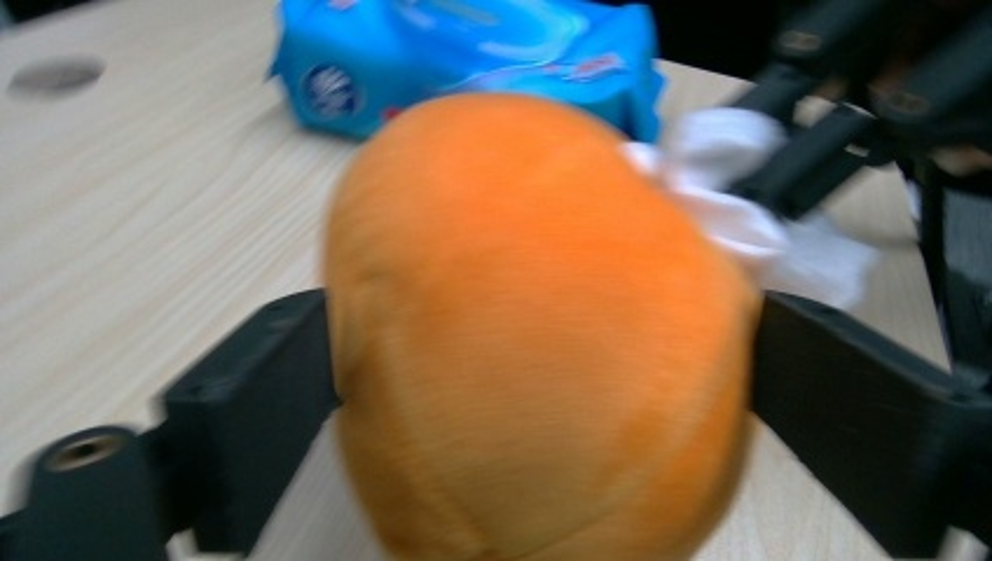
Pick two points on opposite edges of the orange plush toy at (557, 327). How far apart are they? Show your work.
True span: about 7.4 cm
Edge pixels: (333, 327), (752, 327)
Span in pixels = 752 - 333 = 419 px
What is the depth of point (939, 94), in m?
0.104
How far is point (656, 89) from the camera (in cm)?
30.2
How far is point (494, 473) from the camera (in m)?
0.075
